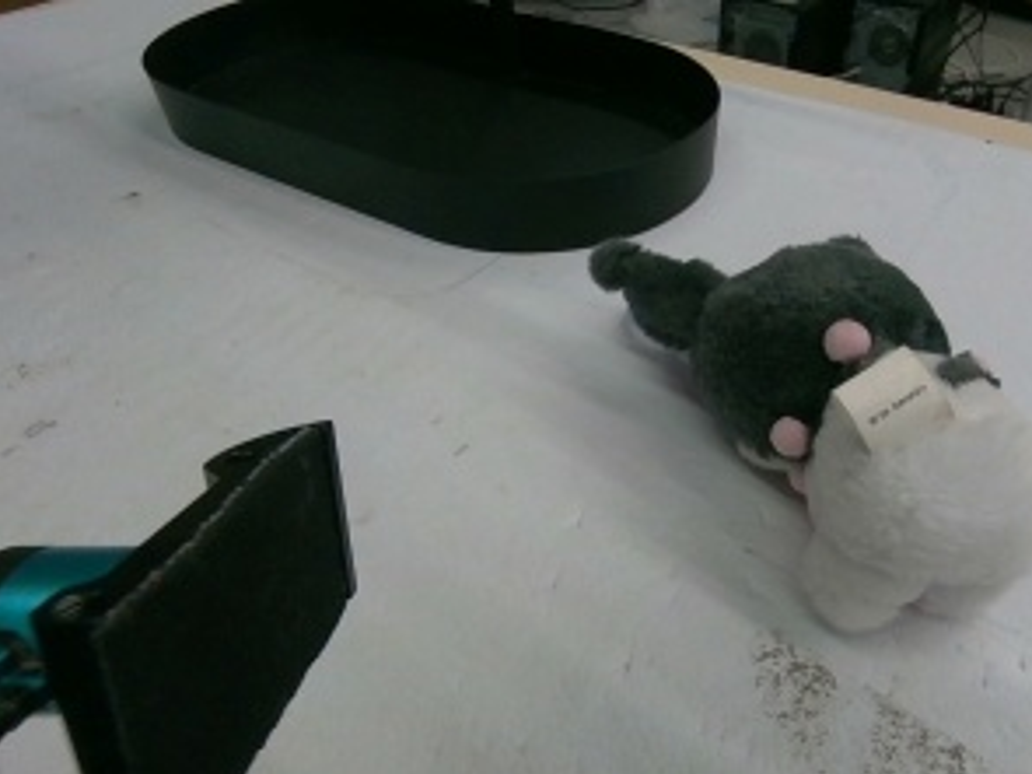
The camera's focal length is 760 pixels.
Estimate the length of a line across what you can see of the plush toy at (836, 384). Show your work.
Actual size ≈ 9.1 cm
Endpoints: (758, 267), (981, 602)
Size in the image = √((981 − 758)² + (602 − 267)²) = 402 px
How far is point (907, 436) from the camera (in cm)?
14.3
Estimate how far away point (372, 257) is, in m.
0.286
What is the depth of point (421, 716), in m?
0.161
